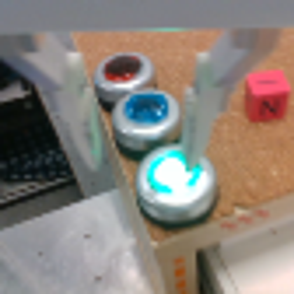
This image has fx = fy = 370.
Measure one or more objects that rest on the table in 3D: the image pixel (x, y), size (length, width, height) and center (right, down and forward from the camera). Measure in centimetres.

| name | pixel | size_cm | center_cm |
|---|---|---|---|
| glowing round push light | [169, 190] | [6.2, 5.7, 3.9] | [2.4, 3.7, 30.6] |
| glowing round push light | [145, 120] | [6.0, 5.7, 4.5] | [0.0, -1.9, 35.6] |

